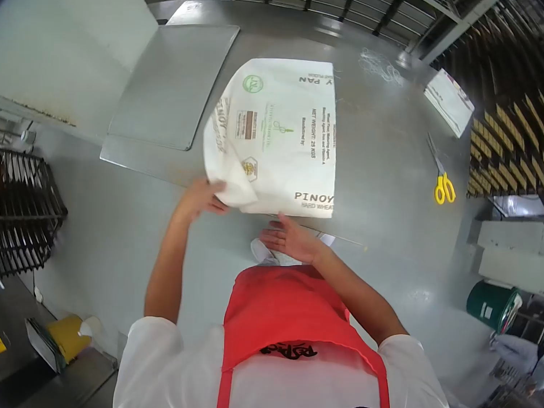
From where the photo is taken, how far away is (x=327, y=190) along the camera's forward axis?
547 millimetres

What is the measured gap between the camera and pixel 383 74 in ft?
1.819

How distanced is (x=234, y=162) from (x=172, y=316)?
0.367 metres

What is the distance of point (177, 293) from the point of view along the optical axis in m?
0.397

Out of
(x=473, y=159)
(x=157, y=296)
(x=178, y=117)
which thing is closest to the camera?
(x=157, y=296)

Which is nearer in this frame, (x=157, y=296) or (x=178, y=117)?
(x=157, y=296)

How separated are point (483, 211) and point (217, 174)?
213.3cm

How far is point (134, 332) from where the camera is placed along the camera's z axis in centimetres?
27.0

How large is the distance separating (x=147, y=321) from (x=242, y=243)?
43.19 inches

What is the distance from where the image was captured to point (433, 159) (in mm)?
547

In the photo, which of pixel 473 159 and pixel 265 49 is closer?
pixel 265 49

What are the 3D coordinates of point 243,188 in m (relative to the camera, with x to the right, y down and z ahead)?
(-0.062, -0.033, 0.487)

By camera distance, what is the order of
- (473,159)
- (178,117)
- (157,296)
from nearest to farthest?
(157,296), (178,117), (473,159)

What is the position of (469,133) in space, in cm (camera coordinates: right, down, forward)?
(74.6, -28.0, 56.0)

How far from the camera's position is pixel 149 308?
0.356 metres

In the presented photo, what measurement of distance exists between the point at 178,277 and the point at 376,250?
0.535 m

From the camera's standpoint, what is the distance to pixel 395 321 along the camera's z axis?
36.4 centimetres

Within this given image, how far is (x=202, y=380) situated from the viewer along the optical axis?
17.9 cm

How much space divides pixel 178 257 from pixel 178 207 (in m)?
0.100

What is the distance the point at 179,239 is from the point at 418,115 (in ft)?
2.467

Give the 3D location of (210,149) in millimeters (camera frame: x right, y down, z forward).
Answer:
(-145, -130, 501)

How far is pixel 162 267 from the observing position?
0.377 meters
